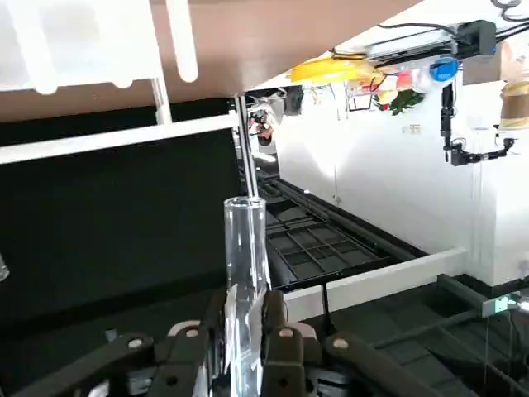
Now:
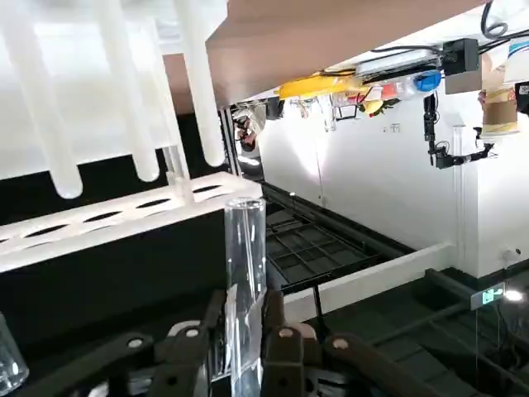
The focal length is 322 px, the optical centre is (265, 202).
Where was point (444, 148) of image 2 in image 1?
[460, 144]
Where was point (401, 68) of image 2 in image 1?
[414, 51]
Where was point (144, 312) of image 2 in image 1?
[150, 293]
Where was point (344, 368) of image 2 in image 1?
on the gripper
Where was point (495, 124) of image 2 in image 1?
[513, 118]
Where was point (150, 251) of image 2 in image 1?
[160, 234]
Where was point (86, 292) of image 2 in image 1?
[96, 269]
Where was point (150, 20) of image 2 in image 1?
out of view
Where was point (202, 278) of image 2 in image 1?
[208, 263]
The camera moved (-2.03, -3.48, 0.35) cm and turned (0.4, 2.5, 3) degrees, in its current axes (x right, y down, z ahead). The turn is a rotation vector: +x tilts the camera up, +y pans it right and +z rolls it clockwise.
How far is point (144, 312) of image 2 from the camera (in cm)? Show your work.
In image 1: (150, 293)
Lens distortion: small
Corrected for the turn = (150, 293) rotated by (-0.4, -2.5, -3) degrees = (139, 303)
Shift in y = 303 - 312 = -9 px, too small to triangulate
Depth by eye ≈ 135.1 cm
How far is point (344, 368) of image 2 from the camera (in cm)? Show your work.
In image 1: it moves with the camera, so can't triangulate
Depth by eye ≈ 9.4 cm
